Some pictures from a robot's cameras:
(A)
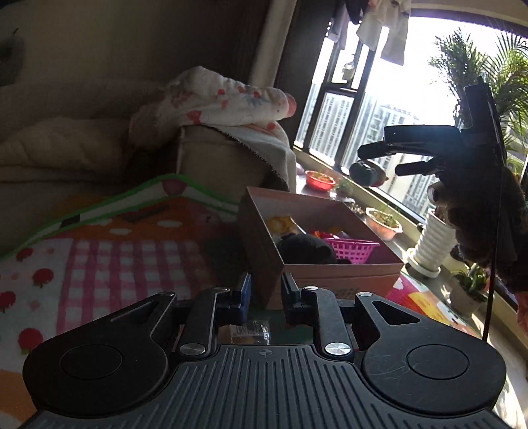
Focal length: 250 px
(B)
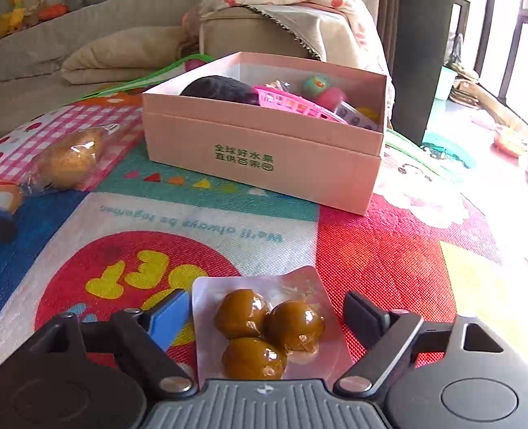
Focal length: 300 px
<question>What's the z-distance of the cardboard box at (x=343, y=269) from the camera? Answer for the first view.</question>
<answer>26.6 centimeters.</answer>
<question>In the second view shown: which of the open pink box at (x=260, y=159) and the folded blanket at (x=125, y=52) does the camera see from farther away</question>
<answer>The folded blanket.</answer>
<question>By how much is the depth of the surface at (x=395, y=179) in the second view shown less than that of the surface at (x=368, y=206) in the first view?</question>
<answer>203.8 centimeters.</answer>
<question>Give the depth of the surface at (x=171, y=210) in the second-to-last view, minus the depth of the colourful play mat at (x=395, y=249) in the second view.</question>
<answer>20.1 centimeters.</answer>
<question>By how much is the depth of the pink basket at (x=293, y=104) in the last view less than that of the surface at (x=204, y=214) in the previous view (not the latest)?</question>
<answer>19.8 centimeters.</answer>
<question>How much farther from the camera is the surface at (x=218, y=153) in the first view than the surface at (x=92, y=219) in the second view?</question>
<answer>23.3 centimeters.</answer>
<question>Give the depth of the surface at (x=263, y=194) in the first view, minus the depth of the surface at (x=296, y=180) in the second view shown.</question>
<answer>18.2 centimeters.</answer>
